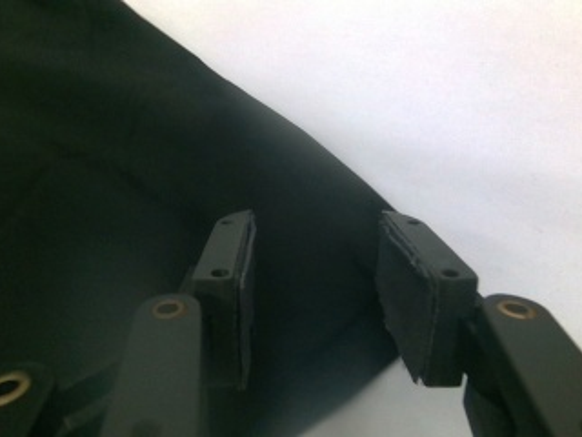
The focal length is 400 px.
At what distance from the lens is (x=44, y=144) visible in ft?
0.55

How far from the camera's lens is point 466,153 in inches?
6.59

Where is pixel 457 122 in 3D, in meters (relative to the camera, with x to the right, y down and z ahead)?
(0.073, -0.042, 0.176)

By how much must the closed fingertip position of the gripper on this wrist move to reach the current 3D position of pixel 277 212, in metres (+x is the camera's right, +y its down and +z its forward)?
(-0.011, -0.009, 0.036)

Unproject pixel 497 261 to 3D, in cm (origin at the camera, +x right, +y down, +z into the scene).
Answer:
(7.4, 1.5, 14.4)

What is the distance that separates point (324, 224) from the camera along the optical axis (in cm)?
14.3

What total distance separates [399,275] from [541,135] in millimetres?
129

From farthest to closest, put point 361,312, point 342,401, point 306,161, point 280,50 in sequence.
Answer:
point 280,50
point 306,161
point 361,312
point 342,401

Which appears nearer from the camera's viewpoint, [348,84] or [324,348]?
[324,348]

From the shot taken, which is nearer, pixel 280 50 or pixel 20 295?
pixel 20 295

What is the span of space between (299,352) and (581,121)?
0.16m

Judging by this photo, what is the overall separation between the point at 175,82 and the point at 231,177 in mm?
58

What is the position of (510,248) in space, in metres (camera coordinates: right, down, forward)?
(0.080, 0.011, 0.146)

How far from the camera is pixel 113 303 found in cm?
12.6

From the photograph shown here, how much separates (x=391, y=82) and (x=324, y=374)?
13.9 cm

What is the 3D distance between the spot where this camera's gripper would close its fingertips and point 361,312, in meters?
0.03

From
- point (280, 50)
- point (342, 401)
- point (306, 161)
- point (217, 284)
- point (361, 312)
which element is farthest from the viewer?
point (280, 50)

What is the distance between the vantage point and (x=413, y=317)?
0.261 feet

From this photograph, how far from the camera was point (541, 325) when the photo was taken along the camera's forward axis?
6.3cm

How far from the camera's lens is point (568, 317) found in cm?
13.5

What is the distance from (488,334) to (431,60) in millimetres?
167

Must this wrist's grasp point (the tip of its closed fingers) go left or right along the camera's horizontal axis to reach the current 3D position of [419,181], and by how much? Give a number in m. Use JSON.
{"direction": "right", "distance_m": 0.046}

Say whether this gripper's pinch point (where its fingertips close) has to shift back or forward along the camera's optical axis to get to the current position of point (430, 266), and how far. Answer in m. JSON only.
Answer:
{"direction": "back", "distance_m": 0.038}

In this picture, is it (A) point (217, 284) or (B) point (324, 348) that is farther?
(B) point (324, 348)

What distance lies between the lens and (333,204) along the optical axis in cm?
14.7

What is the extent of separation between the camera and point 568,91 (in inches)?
7.27

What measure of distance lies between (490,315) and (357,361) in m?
0.05
